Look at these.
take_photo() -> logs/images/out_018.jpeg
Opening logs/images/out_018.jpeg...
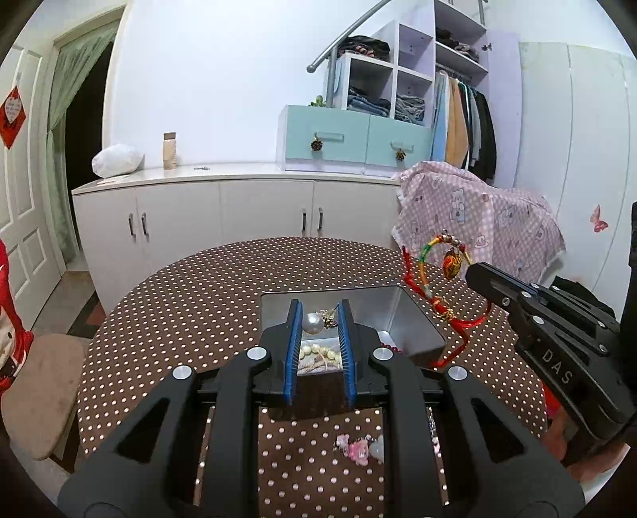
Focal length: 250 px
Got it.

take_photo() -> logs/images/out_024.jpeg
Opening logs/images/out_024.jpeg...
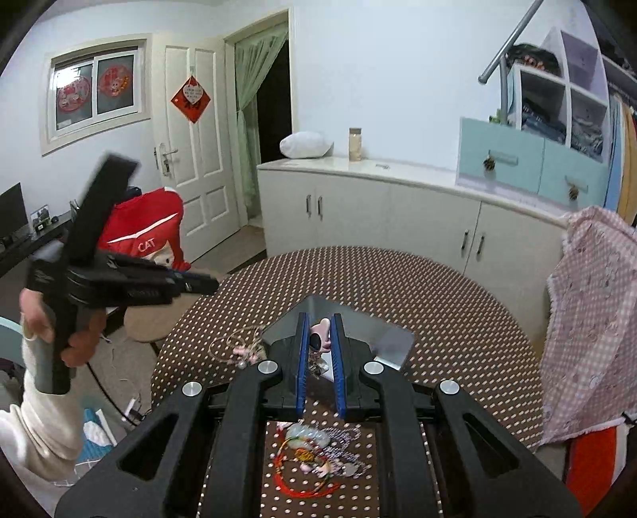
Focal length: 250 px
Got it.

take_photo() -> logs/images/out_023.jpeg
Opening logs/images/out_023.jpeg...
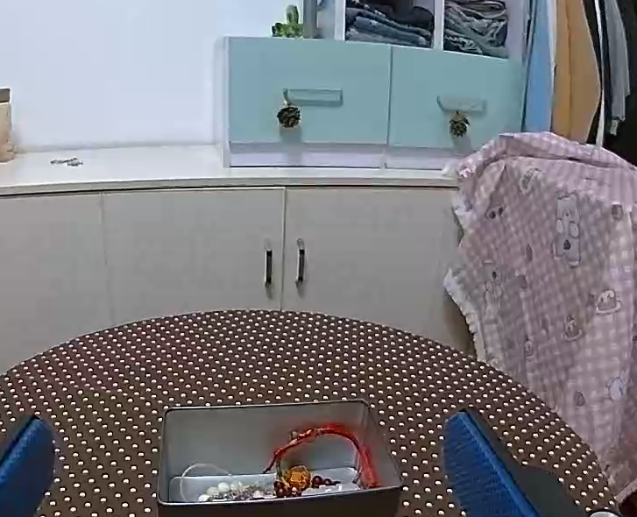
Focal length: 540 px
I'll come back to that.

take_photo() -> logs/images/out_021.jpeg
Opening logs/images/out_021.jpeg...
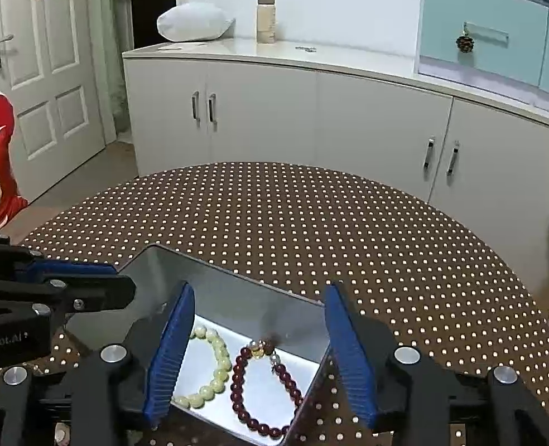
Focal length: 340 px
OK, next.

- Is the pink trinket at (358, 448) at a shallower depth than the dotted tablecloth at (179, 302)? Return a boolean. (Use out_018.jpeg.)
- true
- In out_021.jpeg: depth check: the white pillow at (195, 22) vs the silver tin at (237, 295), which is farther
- the white pillow
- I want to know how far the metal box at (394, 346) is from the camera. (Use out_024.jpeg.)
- 22.8 centimeters
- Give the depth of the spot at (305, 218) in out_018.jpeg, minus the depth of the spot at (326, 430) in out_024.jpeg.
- 80.4 centimeters
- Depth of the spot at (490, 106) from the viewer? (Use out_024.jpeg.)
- 85.4 centimeters
